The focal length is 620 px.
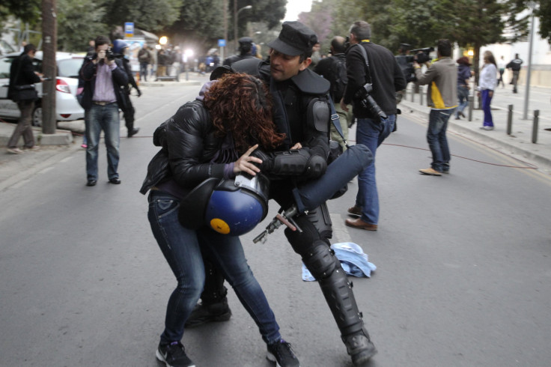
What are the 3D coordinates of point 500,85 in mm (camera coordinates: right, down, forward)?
(14454, -6325, 39656)

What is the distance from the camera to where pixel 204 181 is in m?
2.85

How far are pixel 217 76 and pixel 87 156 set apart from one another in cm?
522

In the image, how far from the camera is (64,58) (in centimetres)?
1355

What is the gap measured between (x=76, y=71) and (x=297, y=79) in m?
11.2

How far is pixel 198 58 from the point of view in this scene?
6331 cm

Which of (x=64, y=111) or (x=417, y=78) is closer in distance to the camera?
(x=417, y=78)

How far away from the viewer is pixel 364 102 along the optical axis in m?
5.86

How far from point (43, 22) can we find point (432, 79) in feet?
23.3

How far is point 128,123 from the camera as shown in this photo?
12.1 meters

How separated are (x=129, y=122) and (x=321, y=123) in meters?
9.46

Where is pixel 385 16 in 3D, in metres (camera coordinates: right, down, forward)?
(5.74, -8.76, 32.31)

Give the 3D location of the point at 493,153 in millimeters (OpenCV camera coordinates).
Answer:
(4171, -565, 11797)

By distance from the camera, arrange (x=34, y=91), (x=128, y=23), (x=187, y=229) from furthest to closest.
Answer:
(x=128, y=23), (x=34, y=91), (x=187, y=229)

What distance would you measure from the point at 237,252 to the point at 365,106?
3.06 metres

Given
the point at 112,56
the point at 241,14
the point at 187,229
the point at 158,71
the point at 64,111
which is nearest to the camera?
the point at 187,229

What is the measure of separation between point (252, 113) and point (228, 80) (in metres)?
0.20

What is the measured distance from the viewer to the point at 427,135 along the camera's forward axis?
8.99 metres

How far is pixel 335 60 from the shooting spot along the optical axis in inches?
283

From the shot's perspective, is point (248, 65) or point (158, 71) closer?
point (248, 65)

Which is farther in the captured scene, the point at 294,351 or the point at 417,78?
the point at 417,78

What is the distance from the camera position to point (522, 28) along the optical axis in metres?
20.5

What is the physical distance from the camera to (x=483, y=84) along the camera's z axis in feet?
50.7
